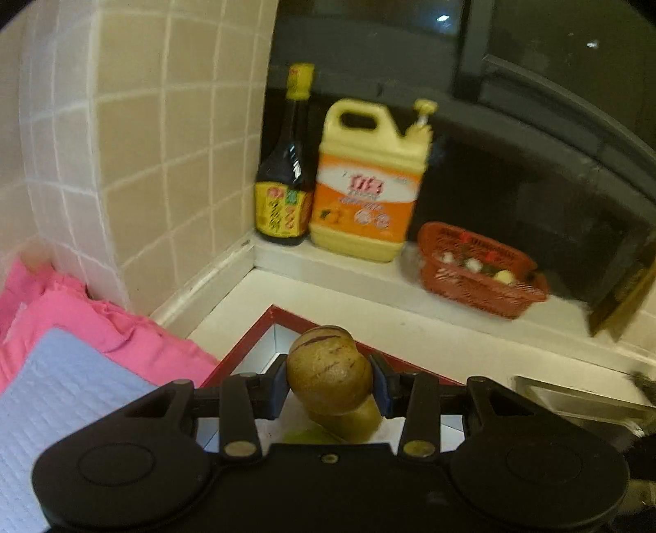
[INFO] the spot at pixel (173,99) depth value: 21.2 cm
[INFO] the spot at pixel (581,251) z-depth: 40.3 cm
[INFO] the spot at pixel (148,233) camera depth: 25.0 cm
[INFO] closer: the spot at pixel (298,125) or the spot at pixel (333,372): the spot at pixel (333,372)
